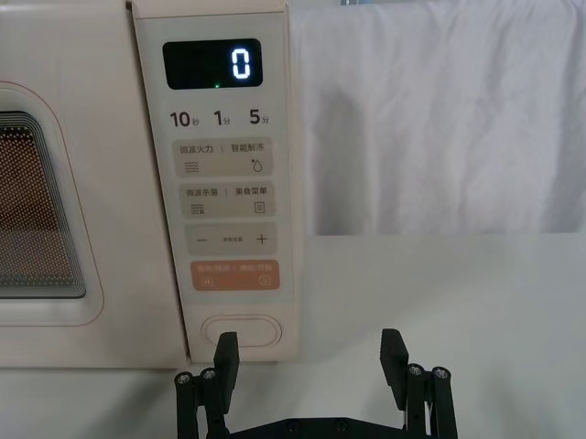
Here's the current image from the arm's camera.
The actual length of the display is close to 5 centimetres.
Measured from the camera, the farther of the button at 259,331 and the display is the button.
